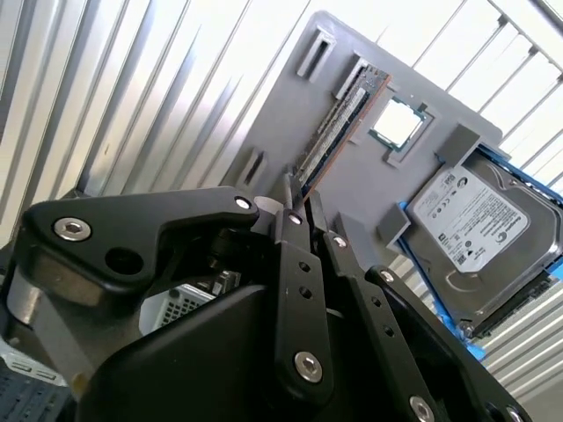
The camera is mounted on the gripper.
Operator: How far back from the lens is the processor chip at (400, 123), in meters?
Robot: Roughly 0.302 m.
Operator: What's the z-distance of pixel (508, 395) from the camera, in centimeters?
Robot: About 8.4 cm from the camera.
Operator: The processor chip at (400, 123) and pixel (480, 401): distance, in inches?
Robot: 10.3 in
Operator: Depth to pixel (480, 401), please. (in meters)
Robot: It's 0.077 m away.
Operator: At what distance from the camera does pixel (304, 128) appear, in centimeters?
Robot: Somewhere near 31.1 cm.
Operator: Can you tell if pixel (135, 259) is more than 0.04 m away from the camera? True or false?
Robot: True
